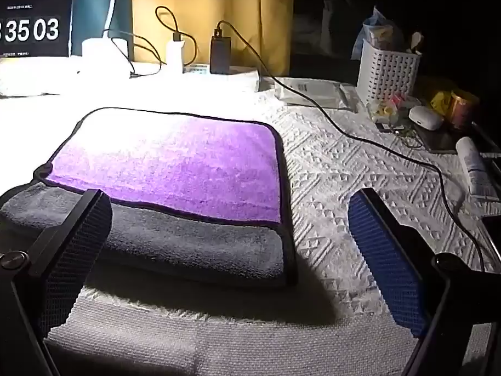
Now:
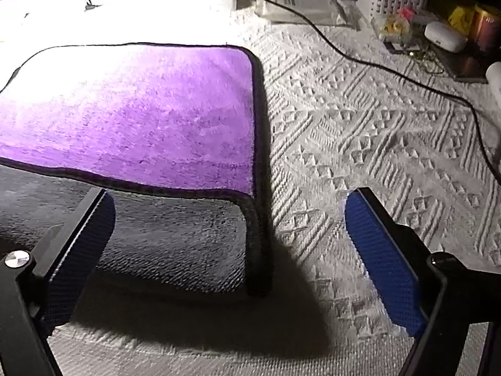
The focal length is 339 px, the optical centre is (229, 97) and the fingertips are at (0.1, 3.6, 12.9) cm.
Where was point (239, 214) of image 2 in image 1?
[275, 235]
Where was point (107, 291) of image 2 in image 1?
[187, 283]
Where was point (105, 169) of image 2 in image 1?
[174, 205]
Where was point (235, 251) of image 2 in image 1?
[275, 256]
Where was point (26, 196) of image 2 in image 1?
[117, 219]
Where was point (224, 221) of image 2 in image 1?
[265, 239]
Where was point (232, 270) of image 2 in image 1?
[275, 266]
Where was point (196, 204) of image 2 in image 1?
[244, 229]
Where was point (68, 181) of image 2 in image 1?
[148, 211]
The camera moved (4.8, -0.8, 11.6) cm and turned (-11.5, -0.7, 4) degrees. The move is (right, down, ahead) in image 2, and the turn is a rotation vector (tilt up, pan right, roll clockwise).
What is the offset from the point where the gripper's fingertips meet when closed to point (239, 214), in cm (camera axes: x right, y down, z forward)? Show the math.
Same point in image 1: (275, 235)
Lens distortion: too large to triangulate
Depth by eye ≈ 20.1 cm
Right of the camera ≈ 0.6 cm
Down from the camera ≈ 7.3 cm
From the fingertips = (right, down, depth) − fingertips = (0.6, 7.3, 20.1) − (0.1, 3.6, 12.9) = (0.5, 3.7, 7.2) cm
Would the fingertips close on that exact spot? no
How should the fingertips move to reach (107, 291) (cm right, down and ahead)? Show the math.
Same point in image 1: (187, 283)
Lens distortion: too large to triangulate
Depth by eye ≈ 17.1 cm
Right of the camera ≈ -7.4 cm
Down from the camera ≈ 11.8 cm
From the fingertips = (right, down, depth) − fingertips = (-7.4, 11.8, 17.1) − (0.1, 3.6, 12.9) = (-7.5, 8.2, 4.2) cm
Would the fingertips close on that exact spot? no
